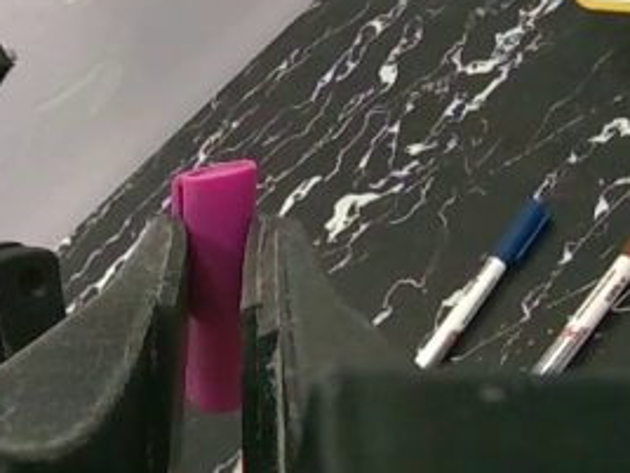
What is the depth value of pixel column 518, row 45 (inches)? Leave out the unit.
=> 24.5
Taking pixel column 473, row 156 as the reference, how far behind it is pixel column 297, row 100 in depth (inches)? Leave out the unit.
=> 6.3
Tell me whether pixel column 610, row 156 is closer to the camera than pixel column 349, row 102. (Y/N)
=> Y
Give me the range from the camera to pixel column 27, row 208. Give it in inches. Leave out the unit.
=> 30.7
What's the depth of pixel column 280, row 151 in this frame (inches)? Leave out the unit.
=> 27.0
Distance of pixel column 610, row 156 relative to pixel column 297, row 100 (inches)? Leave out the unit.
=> 11.3
